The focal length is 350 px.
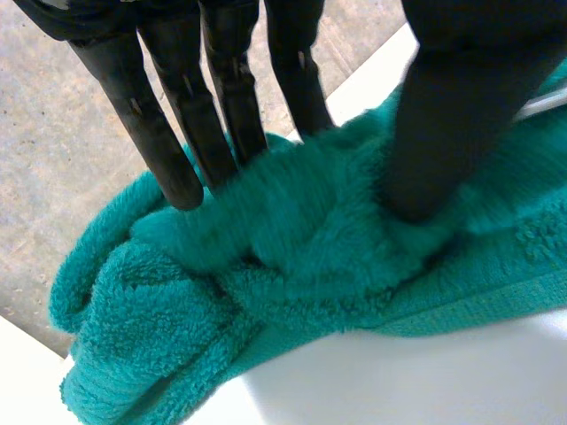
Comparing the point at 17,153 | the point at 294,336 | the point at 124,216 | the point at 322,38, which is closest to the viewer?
the point at 294,336

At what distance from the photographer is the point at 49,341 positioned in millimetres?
425

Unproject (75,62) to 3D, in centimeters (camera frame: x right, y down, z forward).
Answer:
(-24.9, -18.3, 41.1)

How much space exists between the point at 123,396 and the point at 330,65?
0.520 meters

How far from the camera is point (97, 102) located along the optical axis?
42.4cm

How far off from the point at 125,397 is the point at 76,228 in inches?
14.28

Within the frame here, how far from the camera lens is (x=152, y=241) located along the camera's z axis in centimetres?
15.5

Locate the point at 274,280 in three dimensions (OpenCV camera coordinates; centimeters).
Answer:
(-0.4, 2.5, 13.3)

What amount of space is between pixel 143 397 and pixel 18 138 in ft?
1.307

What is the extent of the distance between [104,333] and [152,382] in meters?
0.027

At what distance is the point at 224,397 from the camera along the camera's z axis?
0.436ft

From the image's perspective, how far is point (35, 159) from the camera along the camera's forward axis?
0.406 meters

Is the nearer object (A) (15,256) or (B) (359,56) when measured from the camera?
(A) (15,256)

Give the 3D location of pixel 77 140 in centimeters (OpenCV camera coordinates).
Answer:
(-25.2, -9.2, 42.0)

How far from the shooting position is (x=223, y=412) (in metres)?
0.129

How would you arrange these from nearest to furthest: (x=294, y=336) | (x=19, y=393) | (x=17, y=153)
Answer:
(x=294, y=336) < (x=19, y=393) < (x=17, y=153)

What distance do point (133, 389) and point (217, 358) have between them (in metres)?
0.032

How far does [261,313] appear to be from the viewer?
0.135m

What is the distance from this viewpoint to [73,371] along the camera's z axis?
0.135 metres

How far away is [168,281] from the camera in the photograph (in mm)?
139

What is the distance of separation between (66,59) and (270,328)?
0.435 metres

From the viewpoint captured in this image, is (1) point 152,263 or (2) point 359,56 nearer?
(1) point 152,263

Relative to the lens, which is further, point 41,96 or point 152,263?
point 41,96
